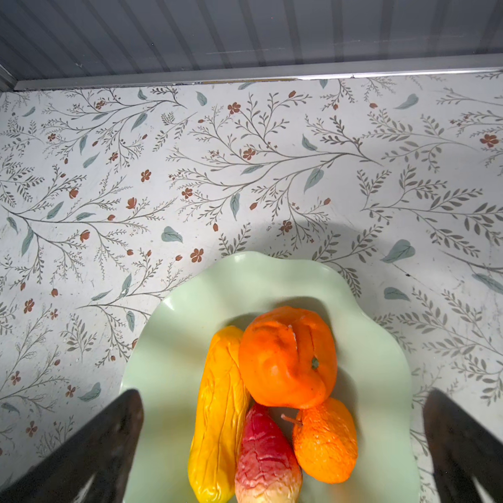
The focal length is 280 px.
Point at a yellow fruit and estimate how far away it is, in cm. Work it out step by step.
Pixel: (224, 399)
Edge pixels: (196, 411), (244, 418)
Size in the image = sqrt((244 - 196)^2 + (418 - 411)^2) = 49 px
True size: about 3.8 cm
Distance from the camera = focal length * true size / size in the image = 280 * 3.8 / 49 = 21.7 cm
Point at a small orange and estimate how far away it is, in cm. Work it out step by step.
Pixel: (325, 434)
Edge pixels: (293, 444), (356, 437)
Size in the image = sqrt((356 - 293)^2 + (444 - 437)^2) = 63 px
True size: about 4.5 cm
Distance from the camera = focal length * true size / size in the image = 280 * 4.5 / 63 = 20.0 cm
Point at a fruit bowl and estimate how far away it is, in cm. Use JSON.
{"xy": [252, 283], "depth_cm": 23.7}
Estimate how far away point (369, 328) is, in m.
0.203
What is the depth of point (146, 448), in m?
0.230
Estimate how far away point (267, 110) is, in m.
0.364
